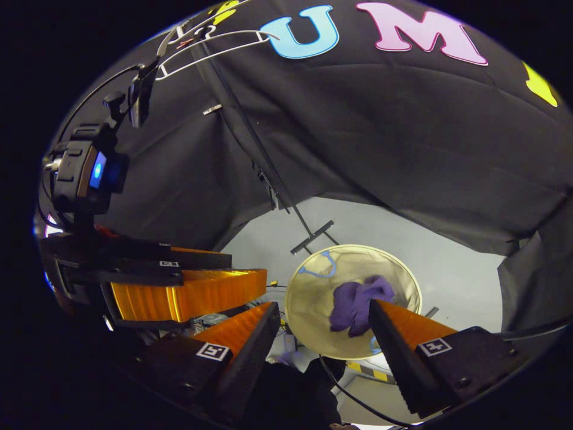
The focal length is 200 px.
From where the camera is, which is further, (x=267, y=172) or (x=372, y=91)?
(x=267, y=172)

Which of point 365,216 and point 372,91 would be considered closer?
point 372,91

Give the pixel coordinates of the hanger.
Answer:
[216,45]

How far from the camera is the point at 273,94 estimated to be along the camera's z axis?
28.02 inches

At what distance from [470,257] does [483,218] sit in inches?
10.69

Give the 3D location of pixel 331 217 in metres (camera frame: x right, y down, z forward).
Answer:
(0.277, 0.019, 1.152)

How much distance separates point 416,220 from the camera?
0.853 metres

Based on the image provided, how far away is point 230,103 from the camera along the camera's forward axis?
79.3cm

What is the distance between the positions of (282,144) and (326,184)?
1.269 ft

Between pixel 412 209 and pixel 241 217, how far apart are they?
1105 millimetres

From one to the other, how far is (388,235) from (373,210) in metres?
0.200

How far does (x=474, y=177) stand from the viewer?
437 millimetres

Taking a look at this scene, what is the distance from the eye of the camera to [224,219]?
1.358 meters

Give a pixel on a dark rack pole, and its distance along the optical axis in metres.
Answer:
(258,143), 0.613 metres

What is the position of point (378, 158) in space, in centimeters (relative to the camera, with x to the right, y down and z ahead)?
(38.0, -27.8, 71.1)

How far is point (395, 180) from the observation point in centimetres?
74.7

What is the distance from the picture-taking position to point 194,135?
893mm

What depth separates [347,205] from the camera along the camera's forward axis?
1.148 metres

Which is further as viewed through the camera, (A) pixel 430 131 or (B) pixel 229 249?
(B) pixel 229 249
